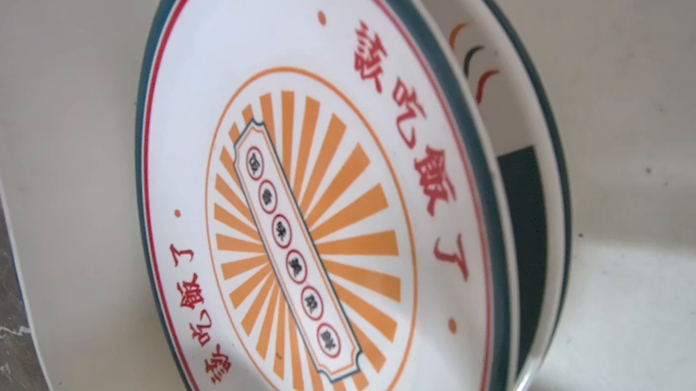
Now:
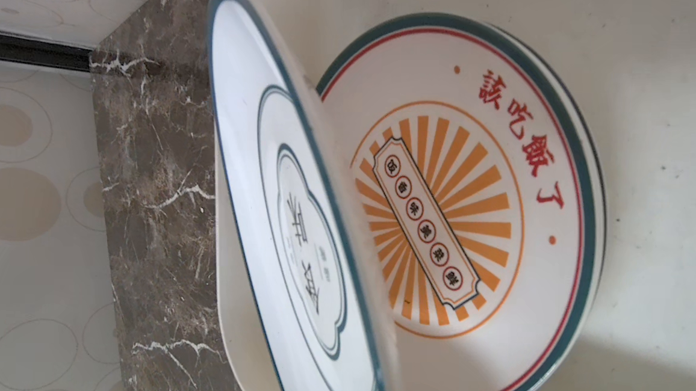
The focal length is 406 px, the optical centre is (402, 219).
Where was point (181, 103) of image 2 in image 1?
hidden
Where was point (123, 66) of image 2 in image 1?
out of view
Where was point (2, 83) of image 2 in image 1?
out of view
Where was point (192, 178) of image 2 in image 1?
hidden
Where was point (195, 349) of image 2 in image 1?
hidden
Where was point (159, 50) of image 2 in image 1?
out of view
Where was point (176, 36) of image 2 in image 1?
out of view
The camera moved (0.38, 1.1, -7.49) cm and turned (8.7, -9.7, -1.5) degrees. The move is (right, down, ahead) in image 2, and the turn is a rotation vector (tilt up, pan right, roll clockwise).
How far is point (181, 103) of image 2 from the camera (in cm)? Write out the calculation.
In image 1: hidden, so can't triangulate
Depth ≈ 42.5 cm
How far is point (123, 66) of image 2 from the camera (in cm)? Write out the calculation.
In image 1: out of view, so can't triangulate
Depth ≈ 53.0 cm
